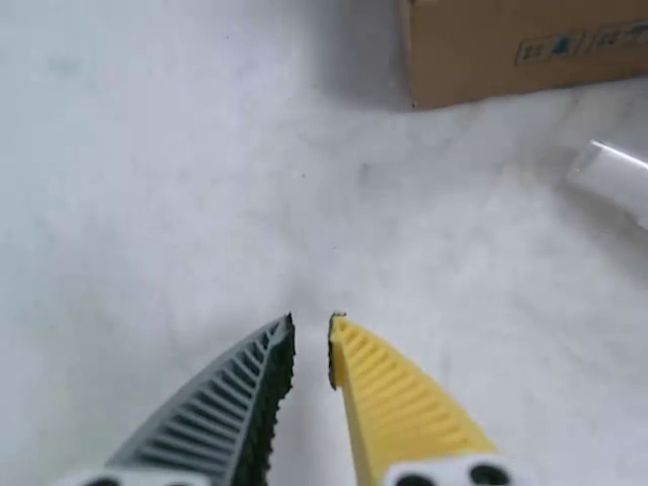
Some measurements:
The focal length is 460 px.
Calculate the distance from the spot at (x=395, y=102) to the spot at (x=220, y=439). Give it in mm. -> approximately 155 millimeters
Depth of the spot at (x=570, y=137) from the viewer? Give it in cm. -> approximately 17.3 centimeters
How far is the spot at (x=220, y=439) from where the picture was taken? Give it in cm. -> approximately 8.4 centimeters
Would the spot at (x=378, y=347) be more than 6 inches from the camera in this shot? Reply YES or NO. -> NO
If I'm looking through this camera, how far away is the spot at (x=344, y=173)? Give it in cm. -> approximately 19.0 centimeters
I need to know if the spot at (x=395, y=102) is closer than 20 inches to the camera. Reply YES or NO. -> YES
